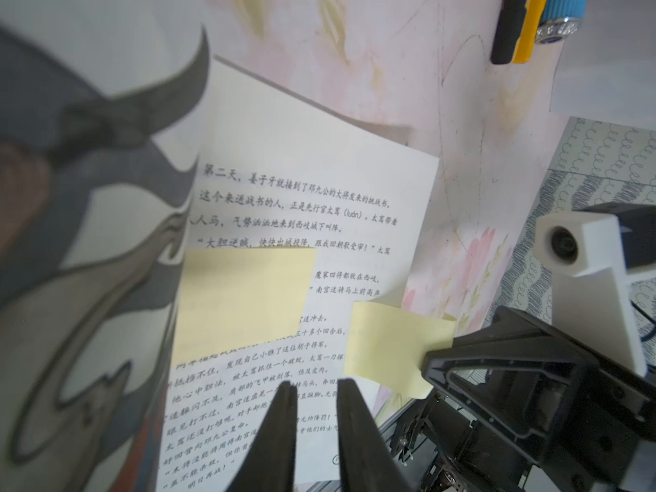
### Please report the distance between the lens and the pale yellow sticky note seen at 392,348. Use mm. Use a full sentence.
The pale yellow sticky note seen at 392,348 appears at a camera distance of 191 mm.

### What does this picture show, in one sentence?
It shows a robotic gripper at a pale yellow note over a page of printed Chinese text, seen from a wrist or hand-held gripper camera.

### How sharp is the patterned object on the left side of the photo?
Blurry and out of focus

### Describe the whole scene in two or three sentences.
A page of printed Chinese text lies on a pale surface with pinkish markings, and pale yellow paper notes cover parts of it. A black and white robotic gripper on the right is at the edge of one note, while dark gripper fingers poke in from the bottom. A grey and white patterned object fills the left side, and part of a few colourful items shows at the top right.

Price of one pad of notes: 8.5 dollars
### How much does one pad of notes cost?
One pad of notes costs 8.5 dollars.

